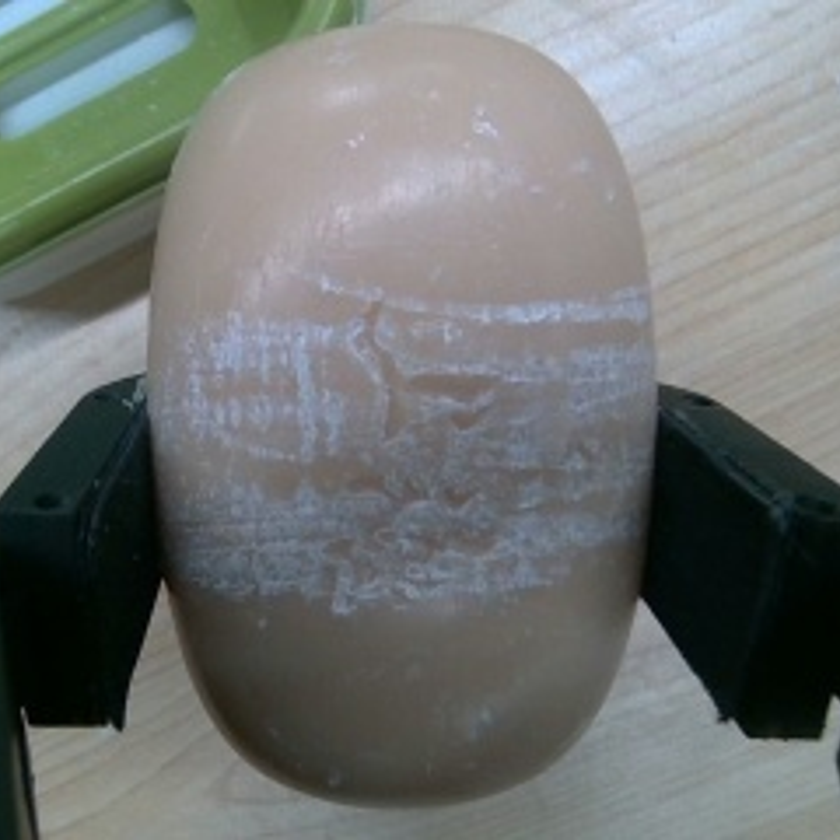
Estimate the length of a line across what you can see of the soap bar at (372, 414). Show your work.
Actual size ≈ 4.8 cm
Edge pixels: (152, 414), (652, 414)
Apparent size = 652 - 152 = 500 px
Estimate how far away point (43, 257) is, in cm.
12.3
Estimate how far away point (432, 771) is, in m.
0.076
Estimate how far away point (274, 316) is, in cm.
6.5
